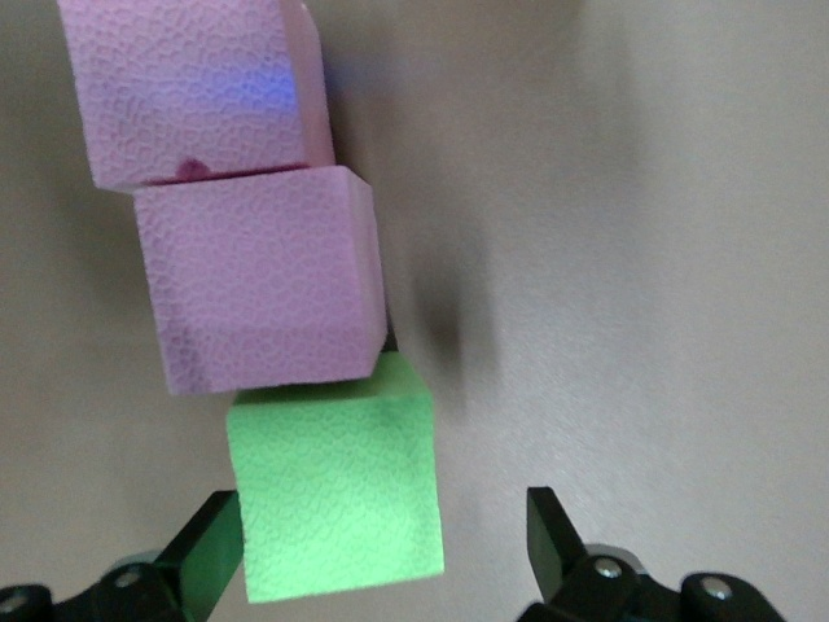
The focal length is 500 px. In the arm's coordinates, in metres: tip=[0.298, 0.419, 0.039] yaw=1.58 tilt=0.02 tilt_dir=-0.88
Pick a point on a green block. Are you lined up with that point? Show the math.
Green block: pixel (337, 499)
Going straight down, the gripper lands at: (384, 495)
Gap right in the image ≈ -0.012 m
Gap up in the image ≈ 0.007 m
Image right, in the arm's axes = (cos(yaw), sin(yaw)) = (cos(1.58), sin(1.58)) = (-0.009, 1.000)
Image up, in the arm's axes = (-sin(yaw), cos(yaw)) = (-1.000, -0.009)
Move = gap right * image right + gap up * image up = -0.012 * (-0.009, 1.000) + 0.007 * (-1.000, -0.009) = (-0.007, -0.012) m
Goal = tip + move = (0.298, 0.419) + (-0.007, -0.012) = (0.291, 0.407) m
Distance to move = sqrt((-0.007)^2 + (-0.012)^2) = 0.014 m
Lined up (within 0.02 m)? 0.014 < 0.02, so yes
